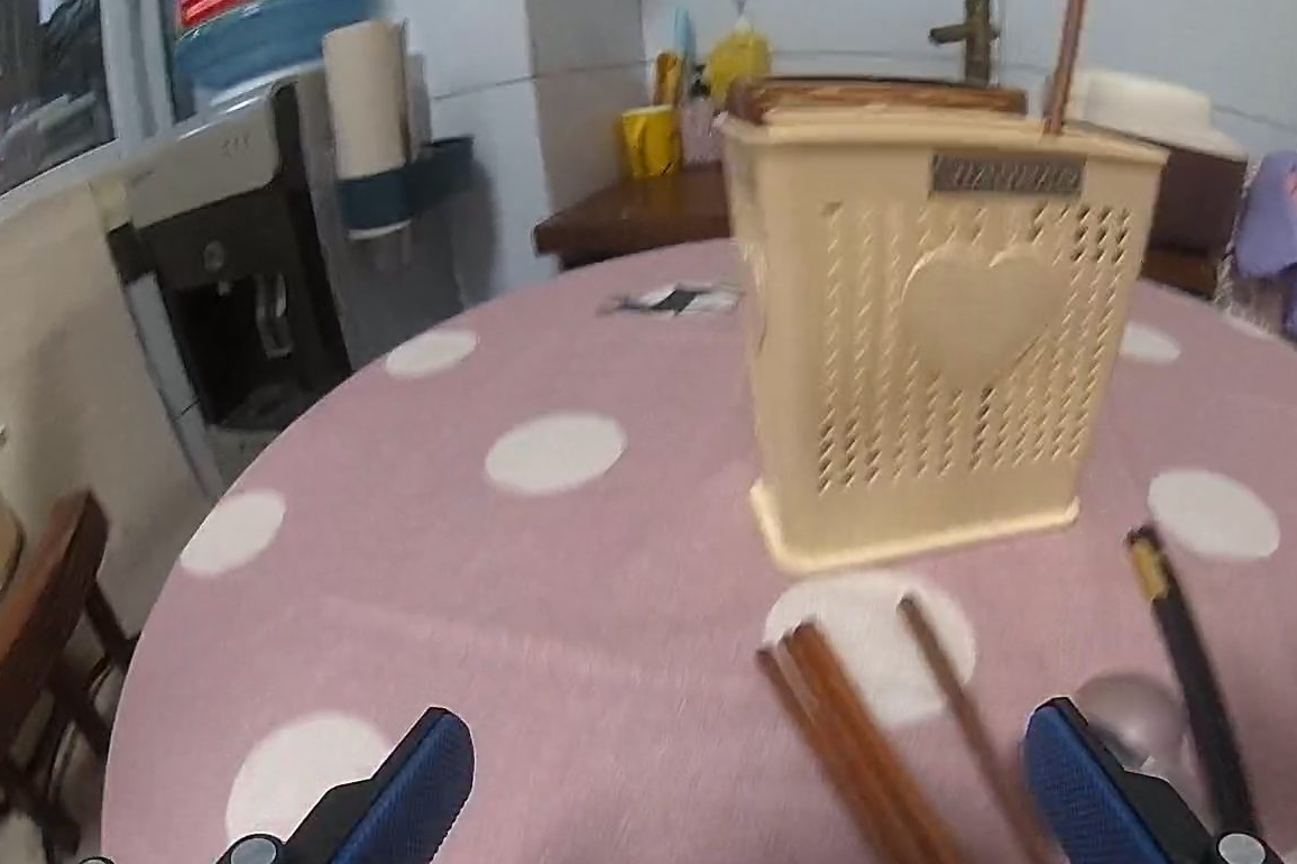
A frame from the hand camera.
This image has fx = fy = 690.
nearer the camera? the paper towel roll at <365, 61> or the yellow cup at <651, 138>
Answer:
Should be the paper towel roll.
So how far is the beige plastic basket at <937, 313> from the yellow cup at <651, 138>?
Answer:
That's roughly 35.7 inches.
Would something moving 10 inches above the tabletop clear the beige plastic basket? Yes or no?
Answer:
yes
